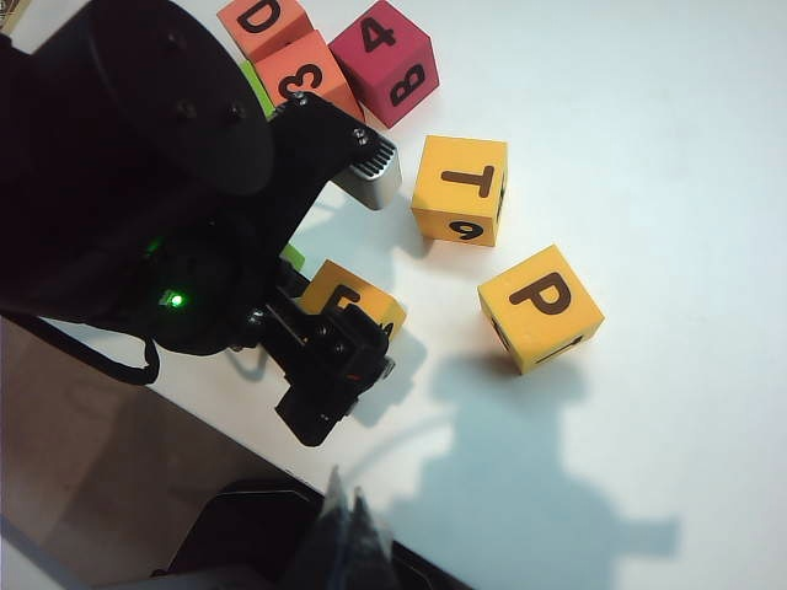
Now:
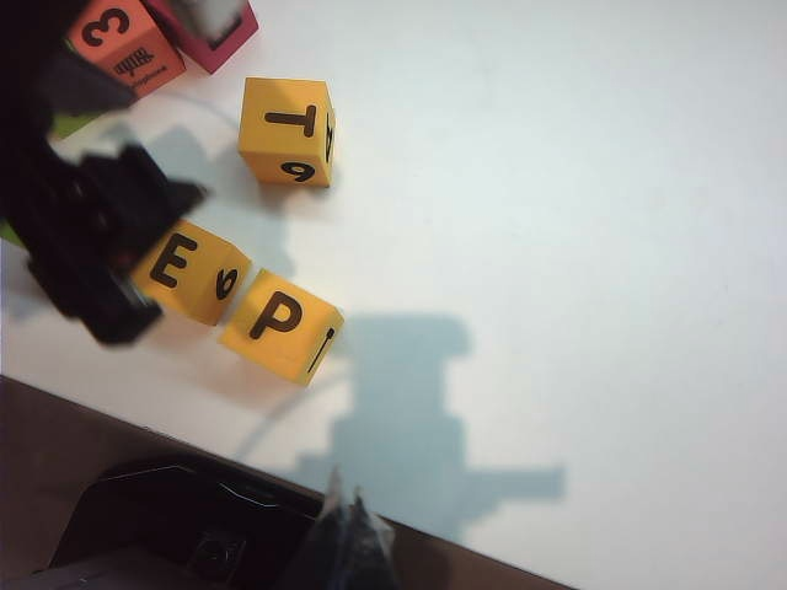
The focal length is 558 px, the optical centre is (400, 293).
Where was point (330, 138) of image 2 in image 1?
[502, 197]
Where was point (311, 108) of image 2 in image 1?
[489, 169]
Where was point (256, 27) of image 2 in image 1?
[436, 85]
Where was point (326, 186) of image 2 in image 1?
[491, 245]
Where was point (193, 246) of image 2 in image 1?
[356, 298]
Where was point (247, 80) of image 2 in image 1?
[428, 138]
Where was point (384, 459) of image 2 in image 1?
[527, 551]
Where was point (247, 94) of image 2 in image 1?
[426, 152]
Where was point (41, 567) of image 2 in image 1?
[159, 566]
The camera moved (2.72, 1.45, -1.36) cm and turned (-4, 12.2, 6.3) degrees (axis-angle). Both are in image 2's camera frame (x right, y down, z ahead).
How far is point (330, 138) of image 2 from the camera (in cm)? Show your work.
In image 1: (502, 197)
Lens distortion: small
Without the rotation = (502, 197) rotated by (4, -12.2, -6.3) degrees = (370, 154)
Parallax in x = 370 - 330 = 40 px
Pixels from centre = 370 - 400 = -30 px
Depth = (focal length * move right - pixels from centre * move ahead) / parallax = (558 * 2.72 - (-30) * (-1.36)) / 40 = (1517.76 - 40.8) / 40 = 1476.96 / 40 = 36.9 cm
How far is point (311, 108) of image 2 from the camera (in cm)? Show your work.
In image 1: (489, 169)
Lens distortion: small
Without the rotation = (489, 169) rotated by (4, -12.2, -6.3) degrees = (354, 126)
Parallax in x = 354 - 311 = 43 px
Pixels from centre = 354 - 400 = -46 px
Depth = (focal length * move right - pixels from centre * move ahead) / parallax = (558 * 2.72 - (-46) * (-1.36)) / 43 = (1517.76 - 62.56) / 43 = 1455.2 / 43 = 33.8 cm
